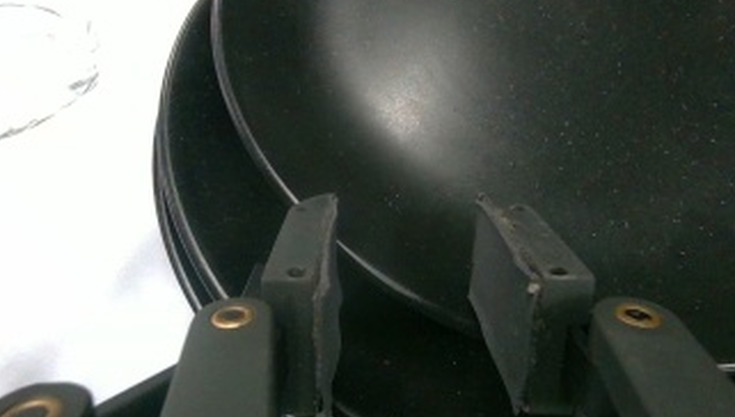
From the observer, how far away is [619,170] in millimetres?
146

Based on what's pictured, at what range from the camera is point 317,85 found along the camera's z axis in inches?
5.95

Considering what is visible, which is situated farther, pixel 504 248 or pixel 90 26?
pixel 90 26

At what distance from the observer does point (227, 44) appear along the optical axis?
14.0cm

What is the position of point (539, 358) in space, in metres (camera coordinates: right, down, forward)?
(0.025, 0.022, 0.074)

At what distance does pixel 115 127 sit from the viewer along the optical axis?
0.560ft

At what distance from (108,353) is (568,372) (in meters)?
0.120

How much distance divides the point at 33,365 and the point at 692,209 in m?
0.185

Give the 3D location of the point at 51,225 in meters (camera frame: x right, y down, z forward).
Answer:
(-0.098, 0.005, 0.152)

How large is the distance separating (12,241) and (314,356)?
126mm

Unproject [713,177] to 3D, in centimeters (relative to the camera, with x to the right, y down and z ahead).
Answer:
(9.9, -0.9, 14.2)

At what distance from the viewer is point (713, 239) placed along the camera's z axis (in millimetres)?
129

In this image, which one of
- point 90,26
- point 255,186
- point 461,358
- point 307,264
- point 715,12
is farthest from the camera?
point 90,26

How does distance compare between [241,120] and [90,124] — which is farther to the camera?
[90,124]

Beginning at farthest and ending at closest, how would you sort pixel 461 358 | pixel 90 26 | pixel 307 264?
1. pixel 90 26
2. pixel 461 358
3. pixel 307 264

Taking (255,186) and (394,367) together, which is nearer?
(394,367)

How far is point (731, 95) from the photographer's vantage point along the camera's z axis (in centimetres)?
15.8

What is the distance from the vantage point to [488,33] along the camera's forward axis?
6.66 inches

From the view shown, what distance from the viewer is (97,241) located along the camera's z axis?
0.151 meters

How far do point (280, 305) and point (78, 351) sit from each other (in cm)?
9.5

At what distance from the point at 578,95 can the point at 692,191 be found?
45 millimetres

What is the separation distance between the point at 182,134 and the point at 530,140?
0.101 meters

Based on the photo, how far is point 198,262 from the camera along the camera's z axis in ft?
0.316
